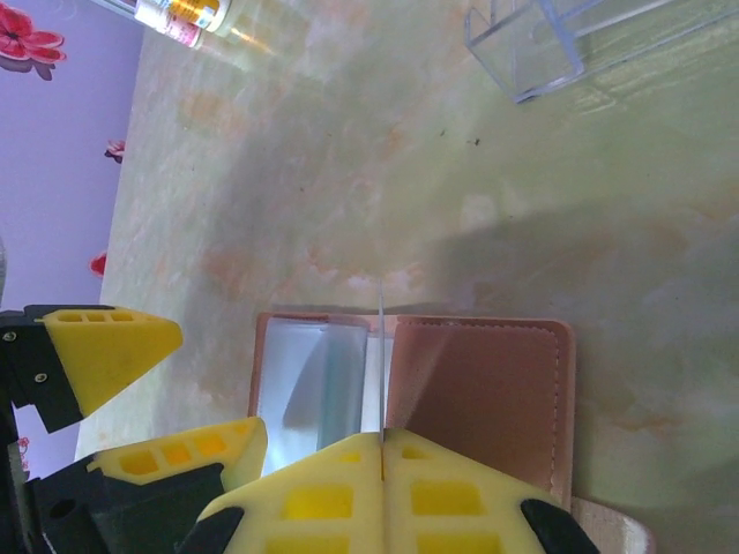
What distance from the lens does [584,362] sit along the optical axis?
11.0 centimetres

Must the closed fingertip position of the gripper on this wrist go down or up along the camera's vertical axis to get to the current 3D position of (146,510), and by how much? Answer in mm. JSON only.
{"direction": "down", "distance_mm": 31}

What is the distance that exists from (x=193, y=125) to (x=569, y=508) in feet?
1.286

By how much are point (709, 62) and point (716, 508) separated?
9.4cm

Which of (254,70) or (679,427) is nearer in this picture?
(679,427)

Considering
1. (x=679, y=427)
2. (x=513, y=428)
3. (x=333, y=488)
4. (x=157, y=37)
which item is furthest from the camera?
(x=157, y=37)

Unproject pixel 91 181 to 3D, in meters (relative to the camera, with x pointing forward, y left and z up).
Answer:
(0.657, 0.415, 0.142)

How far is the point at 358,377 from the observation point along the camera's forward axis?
162mm

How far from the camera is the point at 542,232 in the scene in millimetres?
124

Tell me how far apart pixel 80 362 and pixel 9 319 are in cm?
3.6

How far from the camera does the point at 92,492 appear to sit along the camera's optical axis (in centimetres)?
12.7

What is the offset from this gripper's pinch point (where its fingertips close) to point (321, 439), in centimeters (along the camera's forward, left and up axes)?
(7.9, 2.1, -2.5)

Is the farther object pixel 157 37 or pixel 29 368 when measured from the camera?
pixel 157 37

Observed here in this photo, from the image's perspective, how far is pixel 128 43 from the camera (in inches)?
27.36

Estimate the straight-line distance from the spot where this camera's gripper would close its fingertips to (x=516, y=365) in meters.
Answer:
0.047

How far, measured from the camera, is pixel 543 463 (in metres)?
0.111

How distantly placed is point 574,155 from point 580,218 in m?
0.018

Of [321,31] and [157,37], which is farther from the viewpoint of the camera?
[157,37]

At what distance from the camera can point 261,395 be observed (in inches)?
8.27

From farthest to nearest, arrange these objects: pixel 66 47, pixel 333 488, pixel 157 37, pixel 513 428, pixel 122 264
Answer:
pixel 66 47 > pixel 157 37 > pixel 122 264 > pixel 513 428 > pixel 333 488

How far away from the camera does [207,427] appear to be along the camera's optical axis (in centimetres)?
16.5

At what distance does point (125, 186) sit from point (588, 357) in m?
0.600

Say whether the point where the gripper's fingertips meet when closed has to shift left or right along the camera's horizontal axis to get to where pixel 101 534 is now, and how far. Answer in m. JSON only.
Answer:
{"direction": "left", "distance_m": 0.078}

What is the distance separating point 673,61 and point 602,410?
0.084 metres

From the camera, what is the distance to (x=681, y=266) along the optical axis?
0.319 ft

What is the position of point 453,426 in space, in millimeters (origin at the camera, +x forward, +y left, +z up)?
(130, -23, -43)

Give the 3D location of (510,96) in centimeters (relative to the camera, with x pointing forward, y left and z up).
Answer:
(13.8, -4.3, 5.6)
